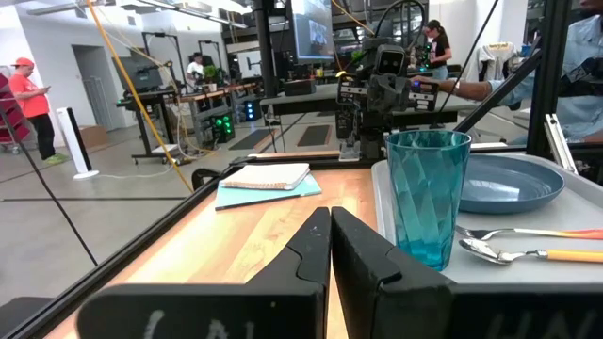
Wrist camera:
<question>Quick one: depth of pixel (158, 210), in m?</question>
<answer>2.79 m</answer>
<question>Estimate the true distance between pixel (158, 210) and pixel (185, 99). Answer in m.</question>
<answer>2.29 m</answer>
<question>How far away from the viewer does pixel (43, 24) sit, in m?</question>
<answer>4.98 m</answer>
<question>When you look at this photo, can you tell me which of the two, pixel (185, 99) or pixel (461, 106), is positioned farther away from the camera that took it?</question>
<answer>pixel (185, 99)</answer>
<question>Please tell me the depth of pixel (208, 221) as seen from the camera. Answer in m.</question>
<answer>0.57 m</answer>
